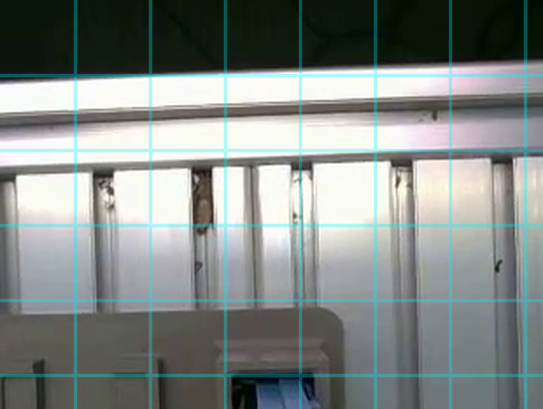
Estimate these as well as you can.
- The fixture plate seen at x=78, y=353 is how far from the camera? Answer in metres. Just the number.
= 0.266
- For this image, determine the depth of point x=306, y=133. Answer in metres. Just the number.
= 0.284
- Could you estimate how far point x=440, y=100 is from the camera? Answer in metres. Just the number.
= 0.285
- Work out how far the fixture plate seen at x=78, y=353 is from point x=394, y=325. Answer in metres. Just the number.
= 0.126
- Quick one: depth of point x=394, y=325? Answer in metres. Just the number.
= 0.278
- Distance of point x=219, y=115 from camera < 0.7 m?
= Yes.
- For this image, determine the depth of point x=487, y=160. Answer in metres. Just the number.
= 0.285
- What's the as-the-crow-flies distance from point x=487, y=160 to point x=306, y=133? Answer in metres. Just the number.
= 0.074
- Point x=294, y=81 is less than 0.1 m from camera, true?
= No.
